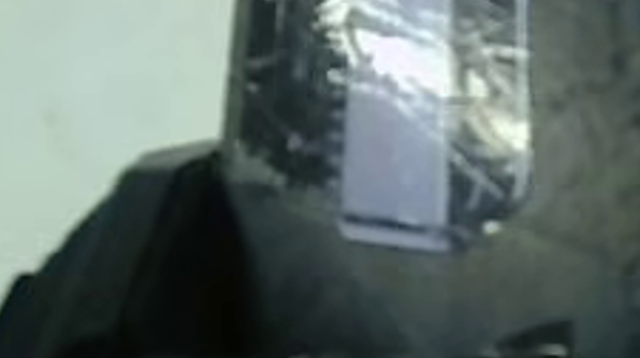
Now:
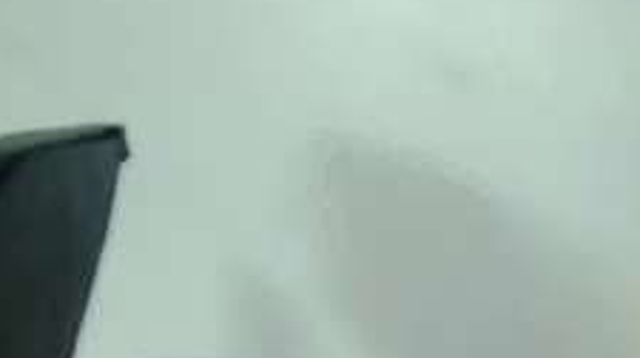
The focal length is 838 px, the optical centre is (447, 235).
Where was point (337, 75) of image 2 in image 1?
hidden
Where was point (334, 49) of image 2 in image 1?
hidden
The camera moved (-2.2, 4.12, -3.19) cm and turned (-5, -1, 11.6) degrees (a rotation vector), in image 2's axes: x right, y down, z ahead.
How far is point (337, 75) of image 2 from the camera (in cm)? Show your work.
Same point in image 1: hidden, so can't triangulate
Depth ≈ 14.9 cm
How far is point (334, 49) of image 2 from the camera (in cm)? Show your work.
Same point in image 1: hidden, so can't triangulate
Depth ≈ 14.9 cm
